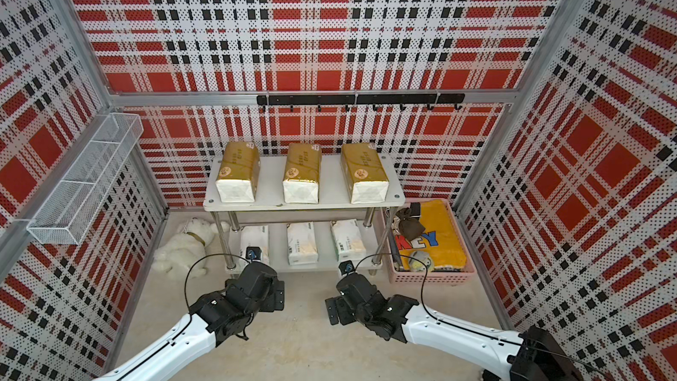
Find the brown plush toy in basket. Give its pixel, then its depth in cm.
(410, 227), 104.4 cm
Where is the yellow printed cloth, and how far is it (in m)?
(440, 238), 1.034 m
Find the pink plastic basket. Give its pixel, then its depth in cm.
(425, 244), 102.3 cm
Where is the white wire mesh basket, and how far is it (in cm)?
(80, 191), 74.7 cm
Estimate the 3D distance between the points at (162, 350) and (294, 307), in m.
0.538
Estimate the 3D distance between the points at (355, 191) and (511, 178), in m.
0.595
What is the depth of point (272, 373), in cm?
84.4
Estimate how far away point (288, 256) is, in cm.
96.0
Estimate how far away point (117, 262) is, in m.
0.980
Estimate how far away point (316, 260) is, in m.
0.981
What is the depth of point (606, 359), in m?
0.684
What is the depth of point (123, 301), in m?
1.031
